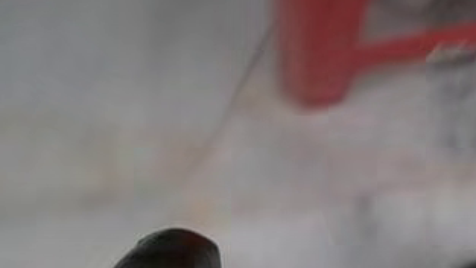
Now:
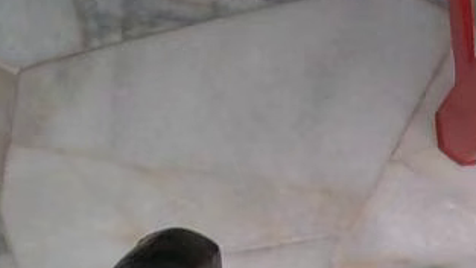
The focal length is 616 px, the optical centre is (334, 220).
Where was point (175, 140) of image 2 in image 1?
[19, 88]
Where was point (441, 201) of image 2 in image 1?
[286, 147]
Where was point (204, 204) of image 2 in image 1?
[48, 153]
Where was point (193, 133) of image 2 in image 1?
[37, 80]
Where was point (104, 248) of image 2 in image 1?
out of view
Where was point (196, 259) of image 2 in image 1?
on the gripper
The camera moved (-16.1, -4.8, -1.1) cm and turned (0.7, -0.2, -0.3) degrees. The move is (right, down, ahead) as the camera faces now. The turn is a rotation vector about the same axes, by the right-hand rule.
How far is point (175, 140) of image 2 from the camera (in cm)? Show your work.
Match in image 1: (19, 88)
Lens distortion: small
Without the rotation = (19, 88) rotated by (-0.7, 0.2, 0.3) degrees = (23, 94)
Disparity in x = 23 - 175 = -152 px
Pixels from centre = 23 - 334 = -311 px
Depth = (focal length × move right - pixels from centre × move ahead) / disparity = (616 × (-16.1) - (-311) × (-1.1)) / (-152) = (-9917.6 - 342.1) / (-152) = -10259.7 / (-152) = 67.5 cm
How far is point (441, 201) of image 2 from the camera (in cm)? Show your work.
Match in image 1: (286, 147)
Lens distortion: small
Without the rotation = (286, 147) rotated by (-0.7, 0.2, 0.3) degrees = (289, 154)
Disparity in x = 289 - 441 = -152 px
Pixels from centre = 289 - 334 = -45 px
Depth = (focal length × move right - pixels from centre × move ahead) / disparity = (616 × (-16.1) - (-45) × (-1.1)) / (-152) = (-9917.6 - 49.5) / (-152) = -9967.1 / (-152) = 65.6 cm
